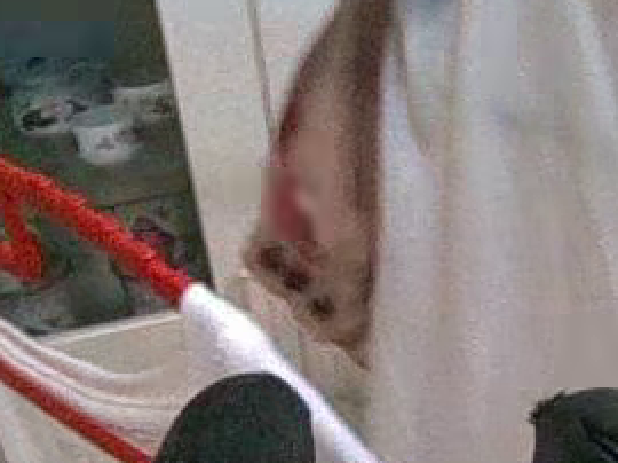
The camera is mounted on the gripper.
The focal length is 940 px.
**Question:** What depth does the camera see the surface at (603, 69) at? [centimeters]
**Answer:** Roughly 23.0 centimeters.

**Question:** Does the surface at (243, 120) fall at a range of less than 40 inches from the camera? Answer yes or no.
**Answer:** yes

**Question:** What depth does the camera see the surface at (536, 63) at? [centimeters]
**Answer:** Approximately 24.8 centimeters.

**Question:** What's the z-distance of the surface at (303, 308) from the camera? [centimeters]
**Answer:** About 33.5 centimeters.

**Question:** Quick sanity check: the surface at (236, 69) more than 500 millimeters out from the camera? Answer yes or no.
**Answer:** yes

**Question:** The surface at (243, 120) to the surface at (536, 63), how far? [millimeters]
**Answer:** Close to 455 millimeters.

